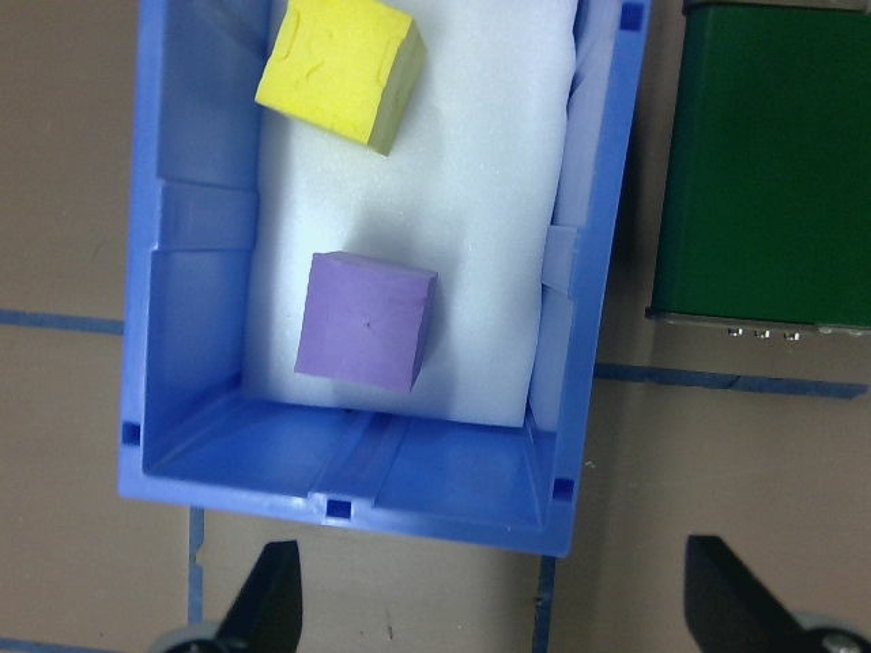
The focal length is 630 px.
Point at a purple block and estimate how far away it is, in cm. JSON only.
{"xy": [368, 305], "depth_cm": 31.1}
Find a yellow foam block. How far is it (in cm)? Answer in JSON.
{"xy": [346, 61], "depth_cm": 29.6}
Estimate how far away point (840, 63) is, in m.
0.301
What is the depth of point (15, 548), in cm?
44.9
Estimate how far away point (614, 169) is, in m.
0.257
